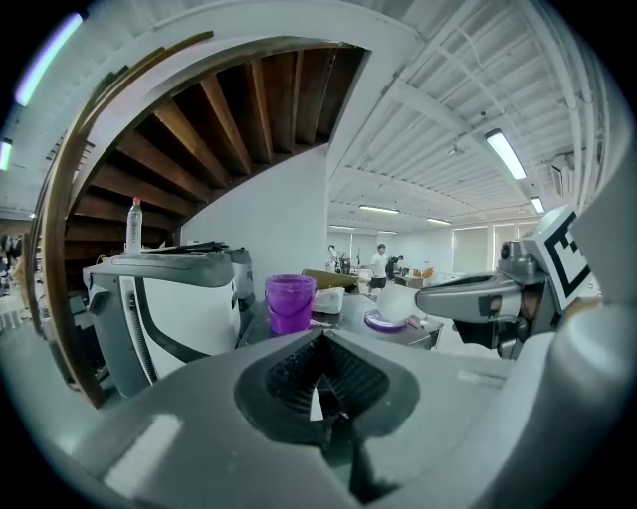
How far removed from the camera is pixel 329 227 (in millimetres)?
4555

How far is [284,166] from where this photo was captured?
61.55 inches

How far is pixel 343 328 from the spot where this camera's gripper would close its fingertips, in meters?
0.42

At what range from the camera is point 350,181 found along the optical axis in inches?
109.52

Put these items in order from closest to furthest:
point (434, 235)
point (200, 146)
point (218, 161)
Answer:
point (200, 146) < point (218, 161) < point (434, 235)

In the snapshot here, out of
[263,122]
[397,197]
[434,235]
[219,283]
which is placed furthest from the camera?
[434,235]

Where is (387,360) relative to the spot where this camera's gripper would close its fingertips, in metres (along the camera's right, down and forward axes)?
(0.023, -0.005, -0.052)

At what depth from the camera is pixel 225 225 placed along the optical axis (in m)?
1.48

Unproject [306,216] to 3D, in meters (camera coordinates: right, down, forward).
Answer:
(-0.157, -0.457, 1.700)

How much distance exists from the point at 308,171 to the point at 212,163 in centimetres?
103.0

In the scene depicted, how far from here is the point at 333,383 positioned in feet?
0.28

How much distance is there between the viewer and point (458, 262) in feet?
13.95

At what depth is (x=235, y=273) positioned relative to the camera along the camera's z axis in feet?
3.56

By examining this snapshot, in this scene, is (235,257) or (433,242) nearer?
(235,257)

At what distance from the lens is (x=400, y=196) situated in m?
3.24

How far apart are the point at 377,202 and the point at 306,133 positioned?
9.549 ft

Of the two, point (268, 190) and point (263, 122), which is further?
point (268, 190)

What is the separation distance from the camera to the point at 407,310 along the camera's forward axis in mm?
157

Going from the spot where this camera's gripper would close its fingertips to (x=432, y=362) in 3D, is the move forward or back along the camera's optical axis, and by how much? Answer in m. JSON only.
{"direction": "back", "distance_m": 0.059}

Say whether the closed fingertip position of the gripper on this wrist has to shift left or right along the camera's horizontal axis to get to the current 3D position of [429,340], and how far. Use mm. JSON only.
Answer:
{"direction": "right", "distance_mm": 348}

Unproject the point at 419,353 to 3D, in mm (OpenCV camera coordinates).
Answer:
(50, 49, 59)

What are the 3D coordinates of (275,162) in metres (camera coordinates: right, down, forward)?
(-0.499, -1.050, 1.498)

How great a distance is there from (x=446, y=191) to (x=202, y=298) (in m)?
4.25

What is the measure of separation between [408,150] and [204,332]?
2705 millimetres

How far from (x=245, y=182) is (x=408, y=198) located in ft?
11.69

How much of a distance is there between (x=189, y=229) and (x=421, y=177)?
3695 millimetres

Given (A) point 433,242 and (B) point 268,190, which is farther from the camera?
(A) point 433,242
